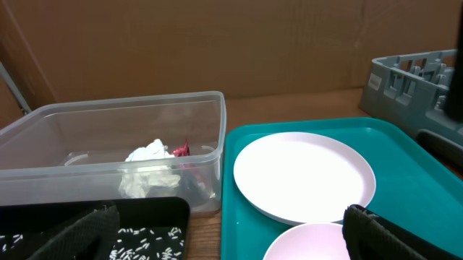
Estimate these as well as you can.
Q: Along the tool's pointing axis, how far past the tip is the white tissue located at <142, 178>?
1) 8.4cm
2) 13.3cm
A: 2)
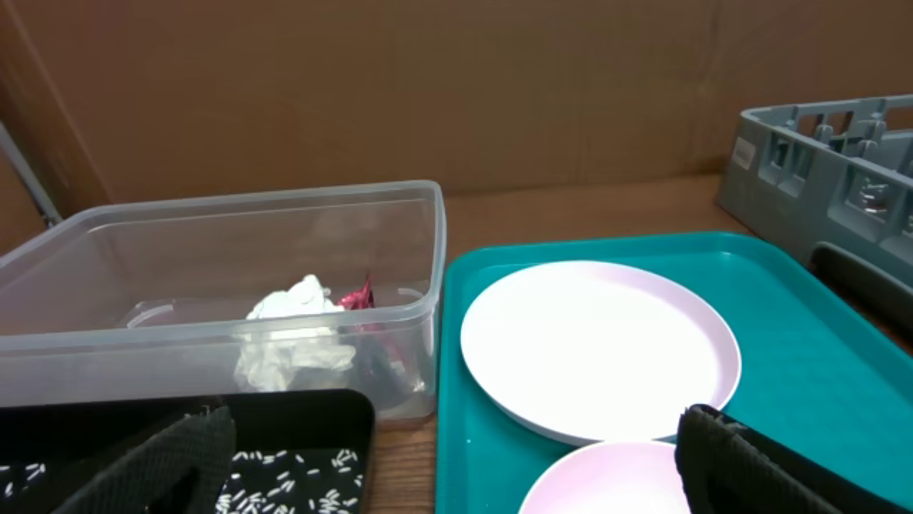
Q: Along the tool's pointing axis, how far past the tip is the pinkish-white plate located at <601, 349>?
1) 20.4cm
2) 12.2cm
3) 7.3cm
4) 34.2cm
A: 1)
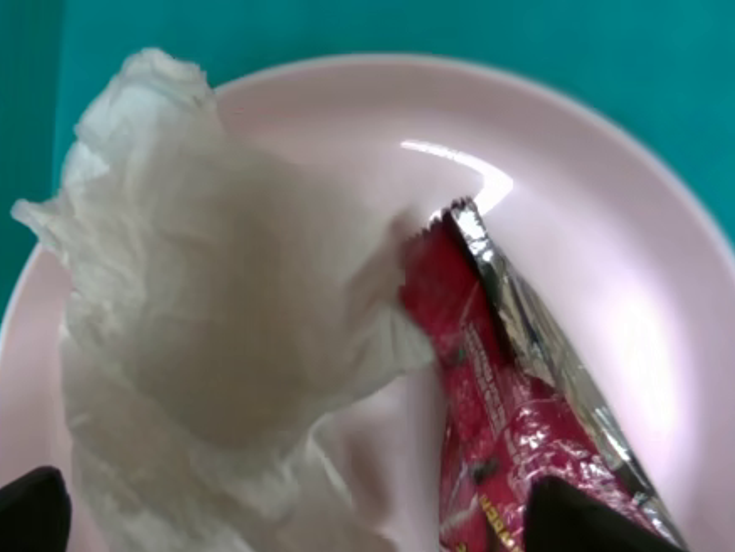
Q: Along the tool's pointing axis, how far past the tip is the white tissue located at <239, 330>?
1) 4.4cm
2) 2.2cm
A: 1)
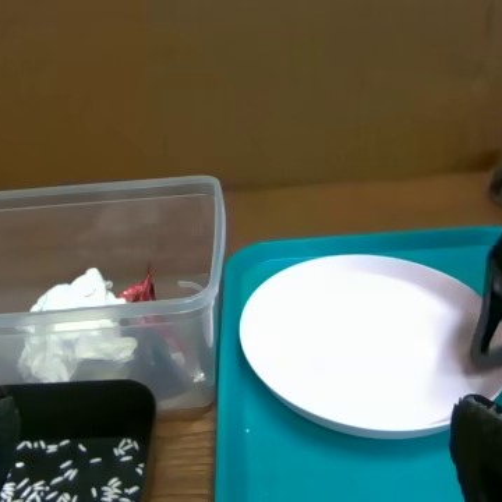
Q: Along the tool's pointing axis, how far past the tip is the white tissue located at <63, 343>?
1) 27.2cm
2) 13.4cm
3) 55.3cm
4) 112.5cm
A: 2)
